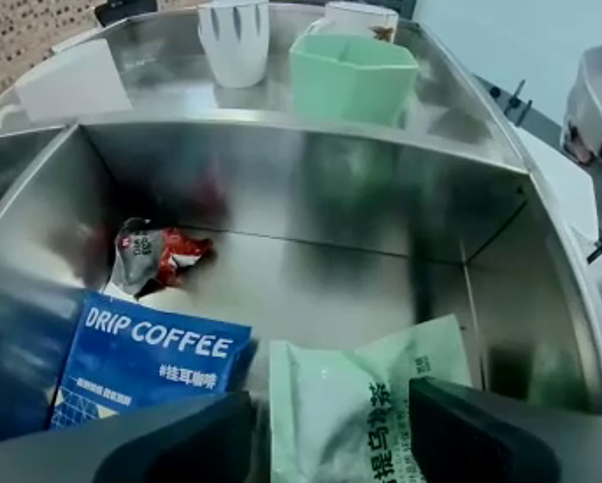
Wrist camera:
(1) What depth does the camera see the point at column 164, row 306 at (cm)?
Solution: Close to 14.0 cm.
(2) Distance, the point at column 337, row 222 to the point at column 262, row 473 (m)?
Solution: I get 0.132 m.
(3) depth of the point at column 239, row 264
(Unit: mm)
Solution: Estimated at 155 mm.
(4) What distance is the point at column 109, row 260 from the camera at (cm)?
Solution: About 14.7 cm.
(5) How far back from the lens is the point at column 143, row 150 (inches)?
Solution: I'd say 4.8 in.
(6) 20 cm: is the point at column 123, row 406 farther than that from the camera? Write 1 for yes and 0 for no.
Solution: 0
